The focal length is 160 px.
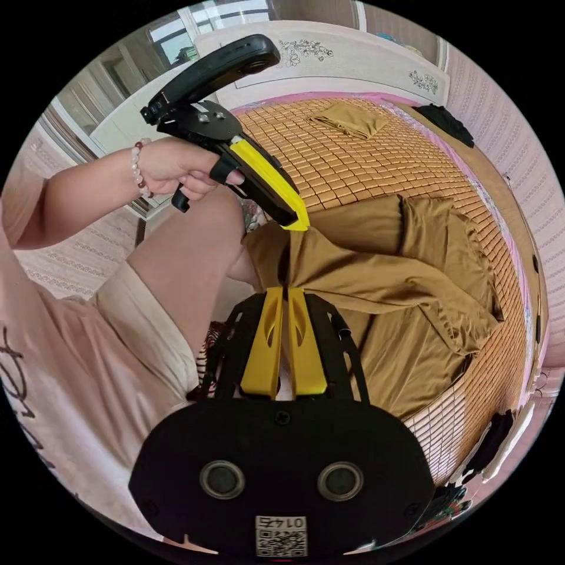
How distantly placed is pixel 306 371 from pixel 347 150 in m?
0.57

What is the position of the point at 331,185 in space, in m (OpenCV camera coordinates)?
(0.116, -0.250, 0.343)

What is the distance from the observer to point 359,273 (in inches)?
11.58

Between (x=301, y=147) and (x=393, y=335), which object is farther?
(x=301, y=147)

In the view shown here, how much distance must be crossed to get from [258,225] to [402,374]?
43.7 centimetres

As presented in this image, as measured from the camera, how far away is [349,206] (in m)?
0.33

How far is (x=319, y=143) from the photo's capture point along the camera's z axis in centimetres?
38.7

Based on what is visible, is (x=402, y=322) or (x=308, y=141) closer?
(x=402, y=322)

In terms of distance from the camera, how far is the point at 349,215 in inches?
12.60

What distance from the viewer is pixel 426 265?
276 millimetres

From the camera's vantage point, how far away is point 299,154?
0.38m

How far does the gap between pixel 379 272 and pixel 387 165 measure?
1.170ft

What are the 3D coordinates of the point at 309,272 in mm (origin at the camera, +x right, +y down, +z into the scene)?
(49, -31, 313)

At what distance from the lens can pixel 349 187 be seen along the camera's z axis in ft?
1.10

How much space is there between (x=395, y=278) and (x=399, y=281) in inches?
0.43

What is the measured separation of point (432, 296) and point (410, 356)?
0.439 feet

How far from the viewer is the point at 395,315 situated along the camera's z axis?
26.9 centimetres

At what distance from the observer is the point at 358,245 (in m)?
0.30

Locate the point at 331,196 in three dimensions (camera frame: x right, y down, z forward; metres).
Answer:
(0.110, -0.210, 0.335)

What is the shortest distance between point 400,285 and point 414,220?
179mm
